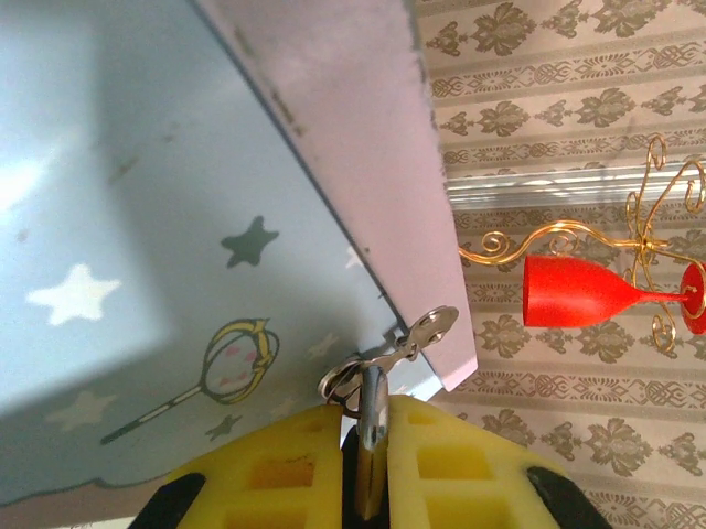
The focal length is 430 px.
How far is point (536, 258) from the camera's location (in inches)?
18.72

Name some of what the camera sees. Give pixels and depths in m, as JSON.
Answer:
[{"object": "padlock", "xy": [372, 435], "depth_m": 0.068}]

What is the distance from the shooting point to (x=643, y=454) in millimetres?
523

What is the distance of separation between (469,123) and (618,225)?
28.8 centimetres

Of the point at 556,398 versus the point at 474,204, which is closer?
the point at 556,398

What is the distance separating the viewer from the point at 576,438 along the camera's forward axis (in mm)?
551

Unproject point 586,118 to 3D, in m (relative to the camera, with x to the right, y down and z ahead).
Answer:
(0.327, -0.210, 0.608)

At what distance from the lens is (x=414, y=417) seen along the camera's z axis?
0.082 meters

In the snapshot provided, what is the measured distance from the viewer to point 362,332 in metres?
0.077

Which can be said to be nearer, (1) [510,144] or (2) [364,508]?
(2) [364,508]

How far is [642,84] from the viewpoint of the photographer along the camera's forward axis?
54.8 cm

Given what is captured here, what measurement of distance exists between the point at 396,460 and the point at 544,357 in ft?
2.007

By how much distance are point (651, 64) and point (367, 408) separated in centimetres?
63.8

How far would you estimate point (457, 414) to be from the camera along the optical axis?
0.606 m

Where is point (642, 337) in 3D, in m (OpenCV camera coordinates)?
(0.393, 0.100, 0.586)

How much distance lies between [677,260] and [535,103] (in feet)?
1.025

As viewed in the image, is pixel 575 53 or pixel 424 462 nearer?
pixel 424 462

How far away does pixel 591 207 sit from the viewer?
70.4 centimetres
